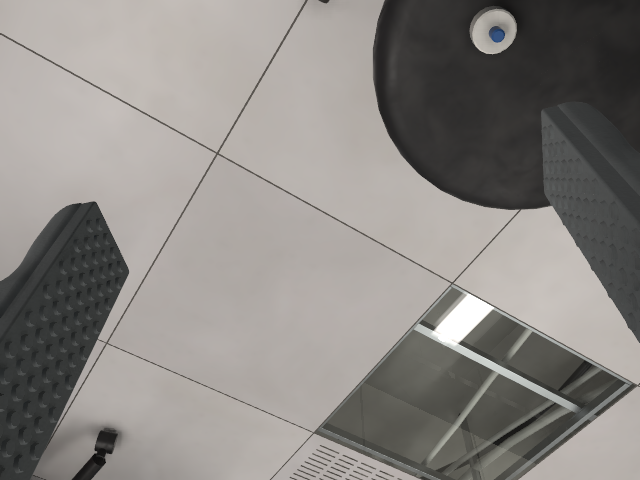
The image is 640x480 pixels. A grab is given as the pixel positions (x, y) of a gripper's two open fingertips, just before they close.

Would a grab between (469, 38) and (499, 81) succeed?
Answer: No

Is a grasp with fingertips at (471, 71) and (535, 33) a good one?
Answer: No

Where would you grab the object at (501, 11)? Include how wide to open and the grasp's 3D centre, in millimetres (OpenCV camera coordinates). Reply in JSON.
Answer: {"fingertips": [[466, 54], [519, 2]], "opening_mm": 62, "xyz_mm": [158, -193, 557]}

